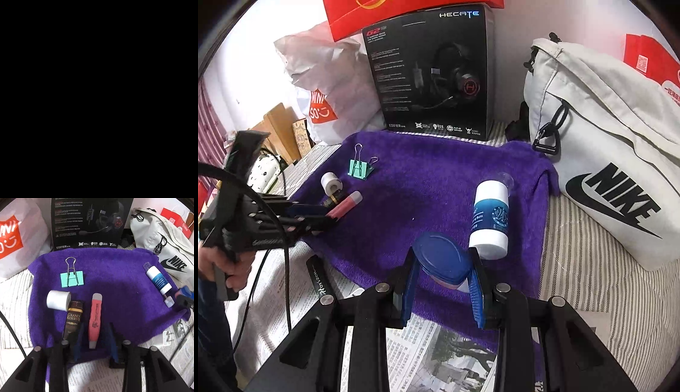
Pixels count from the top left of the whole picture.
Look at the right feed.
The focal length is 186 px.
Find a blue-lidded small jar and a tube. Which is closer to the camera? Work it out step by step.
Blue-lidded small jar: pixel (442, 258), depth ≈ 9.5 cm
Tube: pixel (489, 218), depth ≈ 16.2 cm
Comparison: 9.5 < 16.2
Closer to the camera: blue-lidded small jar
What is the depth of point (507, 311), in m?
0.062
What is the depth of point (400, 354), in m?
0.125
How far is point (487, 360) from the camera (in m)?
0.115
